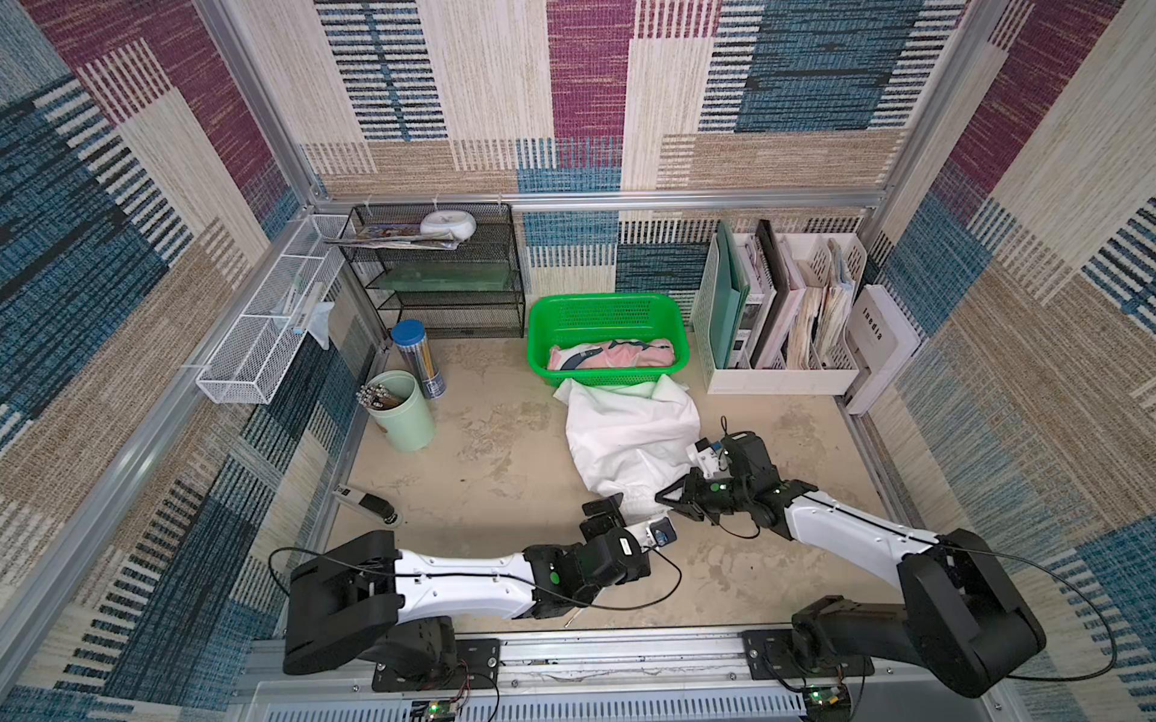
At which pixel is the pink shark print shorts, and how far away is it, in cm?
(621, 352), 107.2 cm
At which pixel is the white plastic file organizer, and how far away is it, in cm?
(801, 336), 101.1 cm
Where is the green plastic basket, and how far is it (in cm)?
(618, 339), 109.8 cm
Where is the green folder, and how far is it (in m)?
(730, 296), 0.878 m
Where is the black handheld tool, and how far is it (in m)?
(381, 507), 0.872 m
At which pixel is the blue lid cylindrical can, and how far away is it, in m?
(409, 336), 0.941 m
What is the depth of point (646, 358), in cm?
107.4
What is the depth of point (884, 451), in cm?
101.9
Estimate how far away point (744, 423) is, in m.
1.055
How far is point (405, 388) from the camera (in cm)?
94.4
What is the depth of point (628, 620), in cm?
79.3
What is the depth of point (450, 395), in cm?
110.6
